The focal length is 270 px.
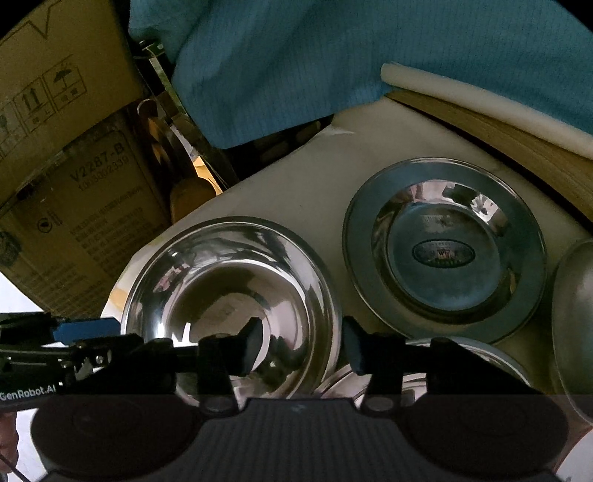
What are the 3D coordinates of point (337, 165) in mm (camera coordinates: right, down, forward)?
(30, -75, 226)

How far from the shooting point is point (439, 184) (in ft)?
0.621

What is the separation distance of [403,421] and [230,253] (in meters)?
0.146

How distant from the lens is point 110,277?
24.6 cm

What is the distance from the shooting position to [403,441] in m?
0.041

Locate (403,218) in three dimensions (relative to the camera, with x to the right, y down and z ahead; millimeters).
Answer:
(74, -26, 191)

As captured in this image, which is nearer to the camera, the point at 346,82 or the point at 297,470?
the point at 297,470

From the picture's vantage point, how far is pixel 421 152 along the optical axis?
0.727 feet

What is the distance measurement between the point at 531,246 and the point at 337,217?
14.8cm

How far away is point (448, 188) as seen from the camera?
0.615 feet

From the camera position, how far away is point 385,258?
0.177 m

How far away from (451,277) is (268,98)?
191mm

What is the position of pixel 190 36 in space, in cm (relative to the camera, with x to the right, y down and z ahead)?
(-7.2, -14.0, 12.5)

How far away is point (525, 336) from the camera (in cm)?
12.7

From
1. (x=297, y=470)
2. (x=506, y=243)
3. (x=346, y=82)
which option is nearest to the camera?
(x=297, y=470)

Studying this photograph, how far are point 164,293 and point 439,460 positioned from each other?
0.178 metres

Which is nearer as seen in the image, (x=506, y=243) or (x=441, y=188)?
(x=506, y=243)

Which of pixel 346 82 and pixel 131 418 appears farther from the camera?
pixel 346 82

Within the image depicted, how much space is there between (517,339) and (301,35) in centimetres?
25.3

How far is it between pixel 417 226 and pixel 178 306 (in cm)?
17.5

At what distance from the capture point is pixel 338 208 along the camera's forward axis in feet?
0.684

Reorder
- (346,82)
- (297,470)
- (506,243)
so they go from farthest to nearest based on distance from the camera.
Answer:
(346,82), (506,243), (297,470)

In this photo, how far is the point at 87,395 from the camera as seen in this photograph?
0.045 meters
